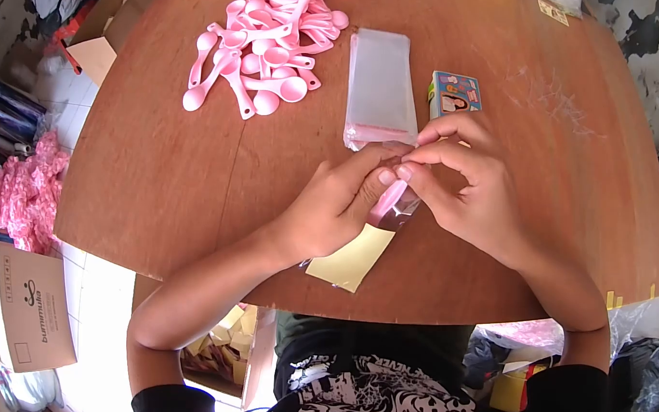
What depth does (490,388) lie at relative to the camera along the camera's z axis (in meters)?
1.04

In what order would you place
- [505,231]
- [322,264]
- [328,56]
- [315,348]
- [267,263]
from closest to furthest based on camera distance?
[505,231]
[267,263]
[322,264]
[328,56]
[315,348]

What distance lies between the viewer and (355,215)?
0.24 metres

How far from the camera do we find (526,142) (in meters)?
0.37

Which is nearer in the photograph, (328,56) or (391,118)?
(391,118)

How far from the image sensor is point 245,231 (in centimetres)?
34.2

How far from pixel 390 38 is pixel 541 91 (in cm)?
28.8

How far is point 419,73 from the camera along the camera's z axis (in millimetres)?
395

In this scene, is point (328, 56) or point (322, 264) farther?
point (328, 56)

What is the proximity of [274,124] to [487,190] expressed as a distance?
0.897 ft

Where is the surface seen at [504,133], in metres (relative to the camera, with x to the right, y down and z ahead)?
(0.255, -0.104, 0.373)

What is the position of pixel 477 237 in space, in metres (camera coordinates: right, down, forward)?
(0.117, 0.027, 0.218)

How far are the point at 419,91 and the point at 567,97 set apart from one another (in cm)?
31.9

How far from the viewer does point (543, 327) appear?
1.585 ft

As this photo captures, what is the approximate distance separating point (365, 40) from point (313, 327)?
479mm

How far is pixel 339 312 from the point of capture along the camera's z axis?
1.042 feet

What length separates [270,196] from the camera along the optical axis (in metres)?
0.35

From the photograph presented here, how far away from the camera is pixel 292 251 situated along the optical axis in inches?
10.13

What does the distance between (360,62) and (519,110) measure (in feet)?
0.86

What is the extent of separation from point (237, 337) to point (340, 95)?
2.737 feet

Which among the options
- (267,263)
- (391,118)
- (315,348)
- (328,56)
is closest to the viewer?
(267,263)

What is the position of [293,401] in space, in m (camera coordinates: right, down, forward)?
(-0.062, 0.287, 0.370)

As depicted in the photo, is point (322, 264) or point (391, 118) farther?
point (391, 118)
